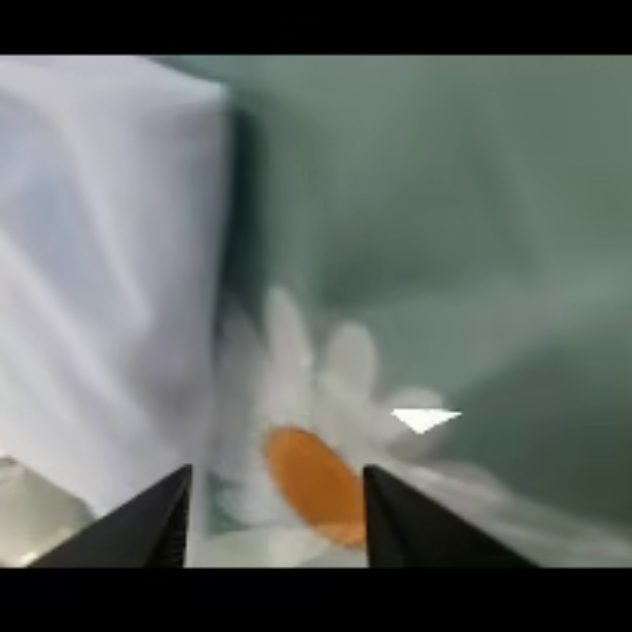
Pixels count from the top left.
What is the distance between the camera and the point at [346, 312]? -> 16.6 centimetres
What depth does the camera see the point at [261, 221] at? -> 17.2 centimetres
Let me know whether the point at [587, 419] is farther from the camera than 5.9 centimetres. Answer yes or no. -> Yes
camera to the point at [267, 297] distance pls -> 18.4 centimetres
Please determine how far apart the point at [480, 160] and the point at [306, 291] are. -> 5.9 centimetres
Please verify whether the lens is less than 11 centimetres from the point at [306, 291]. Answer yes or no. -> No
